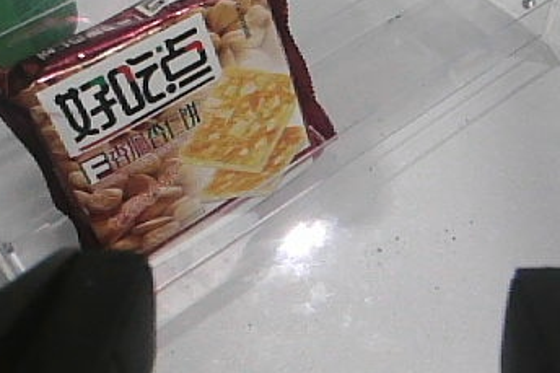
What's the red snack pack @ (173, 111)'s width? Use centimeters. Number only.
13.5
What is the depth value of the red snack pack @ (173, 111)? Use centimeters. Number only.
36.9
